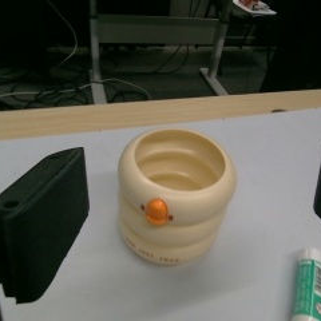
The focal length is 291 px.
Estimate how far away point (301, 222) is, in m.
0.342
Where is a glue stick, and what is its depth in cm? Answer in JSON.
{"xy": [309, 284], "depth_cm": 26.1}
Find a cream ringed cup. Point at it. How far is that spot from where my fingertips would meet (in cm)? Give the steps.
Where the fingertips would meet: pixel (209, 165), depth: about 11.2 cm
Cream ringed cup: pixel (177, 194), depth: about 21.7 cm
Forward = object depth - fingertip depth = 21.7 - 11.2 = 10.5 cm
Right of the fingertips: about -1.4 cm
Down from the fingertips: about 2.3 cm
Distance = sqrt(forward^2 + right^2 + down^2) = sqrt(10.5^2 + (-1.4)^2 + 2.3^2) = 10.8 cm
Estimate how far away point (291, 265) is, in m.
0.298
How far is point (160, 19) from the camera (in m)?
1.617
